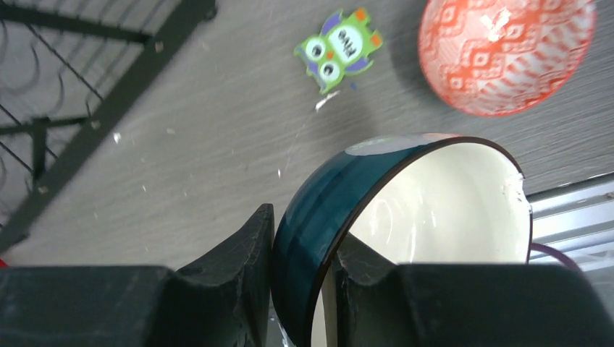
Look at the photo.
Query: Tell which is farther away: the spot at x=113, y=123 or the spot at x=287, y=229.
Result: The spot at x=113, y=123.
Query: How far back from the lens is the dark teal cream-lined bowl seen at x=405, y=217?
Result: Approximately 0.176 metres.
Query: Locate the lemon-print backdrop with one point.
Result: No lemon-print backdrop in this image.
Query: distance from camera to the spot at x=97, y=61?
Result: Approximately 0.317 metres.
